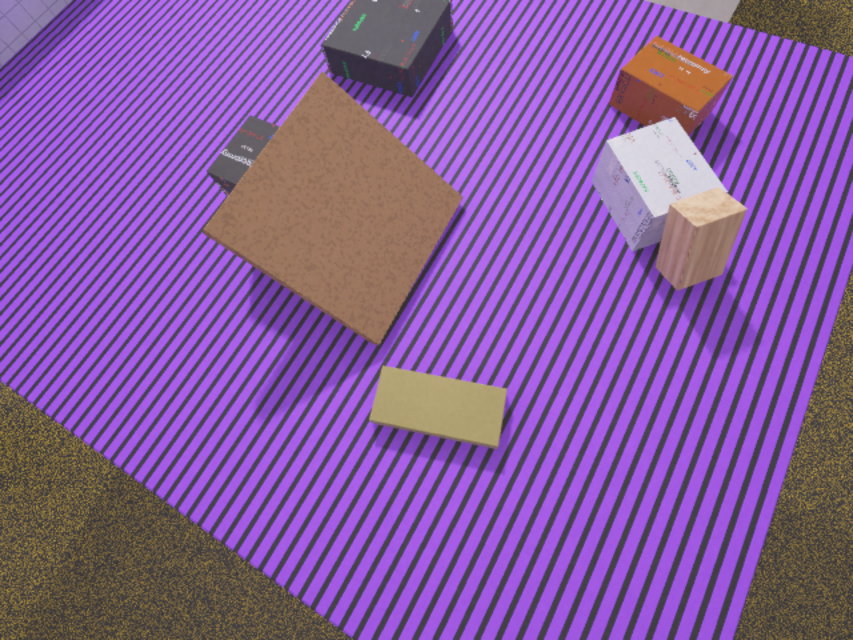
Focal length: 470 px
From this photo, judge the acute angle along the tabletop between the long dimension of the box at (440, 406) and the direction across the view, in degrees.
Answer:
12°
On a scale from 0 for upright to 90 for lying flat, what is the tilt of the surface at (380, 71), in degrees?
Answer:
0°
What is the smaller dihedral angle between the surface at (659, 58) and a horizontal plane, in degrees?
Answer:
0°
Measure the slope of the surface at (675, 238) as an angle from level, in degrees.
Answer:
90°
